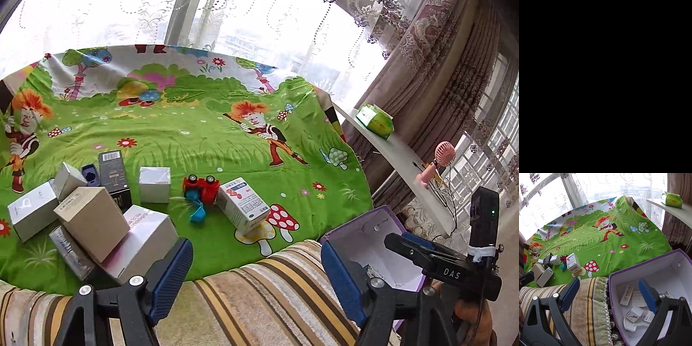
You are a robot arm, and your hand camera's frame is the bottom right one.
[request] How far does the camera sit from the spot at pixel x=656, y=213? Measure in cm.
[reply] The spot at pixel x=656, y=213 lies at roughly 68.8 cm from the camera.
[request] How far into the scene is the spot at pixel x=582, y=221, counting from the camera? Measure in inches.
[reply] In camera coordinates, the spot at pixel x=582, y=221 has a depth of 22.4 in.
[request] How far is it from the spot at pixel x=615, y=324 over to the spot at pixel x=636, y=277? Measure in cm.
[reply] Straight-line distance, the spot at pixel x=615, y=324 to the spot at pixel x=636, y=277: 19.6 cm.
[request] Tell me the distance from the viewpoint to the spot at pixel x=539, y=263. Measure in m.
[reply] Measured from the camera, the spot at pixel x=539, y=263 is 0.340 m away.
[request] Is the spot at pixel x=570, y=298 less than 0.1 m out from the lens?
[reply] Yes
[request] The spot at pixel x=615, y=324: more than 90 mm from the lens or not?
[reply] Yes
